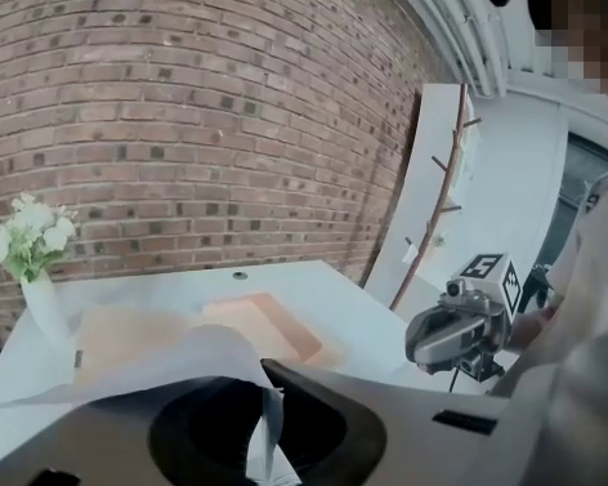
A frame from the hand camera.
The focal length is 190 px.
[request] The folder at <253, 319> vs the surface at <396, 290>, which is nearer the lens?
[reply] The folder at <253, 319>.
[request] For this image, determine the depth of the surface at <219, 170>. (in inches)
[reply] 23.0 inches.
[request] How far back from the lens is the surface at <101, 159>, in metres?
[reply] 0.340 metres.
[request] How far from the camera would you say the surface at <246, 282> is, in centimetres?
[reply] 65.2 centimetres.
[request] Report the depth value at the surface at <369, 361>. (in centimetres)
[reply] 45.7 centimetres.
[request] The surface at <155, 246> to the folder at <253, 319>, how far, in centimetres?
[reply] 41.0 centimetres.
